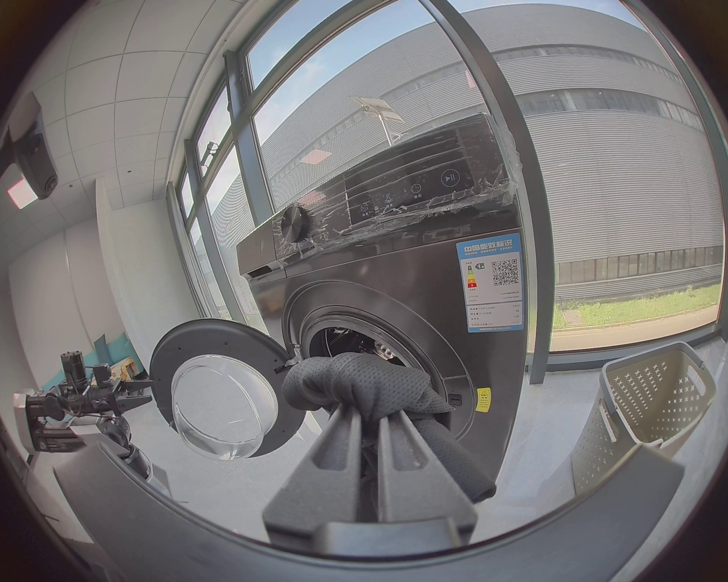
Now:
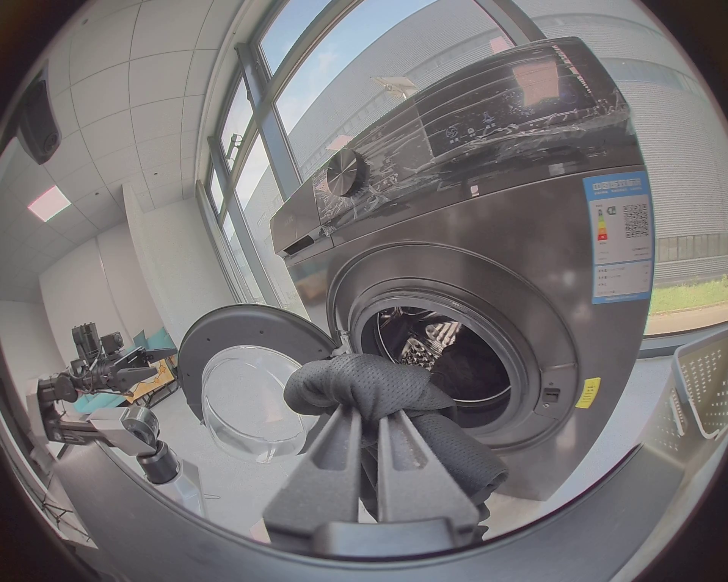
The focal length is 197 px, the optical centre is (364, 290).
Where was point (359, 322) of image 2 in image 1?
[307, 337]
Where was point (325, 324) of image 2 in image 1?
[280, 338]
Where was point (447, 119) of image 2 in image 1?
[363, 196]
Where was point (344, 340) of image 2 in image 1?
[297, 352]
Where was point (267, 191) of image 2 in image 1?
[235, 199]
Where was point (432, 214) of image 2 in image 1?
[352, 263]
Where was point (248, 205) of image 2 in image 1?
[217, 211]
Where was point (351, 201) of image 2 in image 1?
[298, 246]
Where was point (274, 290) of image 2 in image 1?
[237, 299]
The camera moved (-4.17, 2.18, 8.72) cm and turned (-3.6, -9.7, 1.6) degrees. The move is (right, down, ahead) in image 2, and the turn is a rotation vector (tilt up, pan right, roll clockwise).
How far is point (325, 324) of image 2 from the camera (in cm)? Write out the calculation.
Same point in image 1: (280, 338)
Lens distortion: small
Without the rotation = (280, 338) rotated by (3.6, 9.7, -1.6) degrees = (319, 325)
Disparity in x = 319 − 325 = -6 px, too small to triangulate
Depth by eye ≈ 45.7 cm
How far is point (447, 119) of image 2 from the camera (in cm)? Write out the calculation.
Same point in image 1: (363, 196)
Lens distortion: too large to triangulate
Depth by eye ≈ 13.4 cm
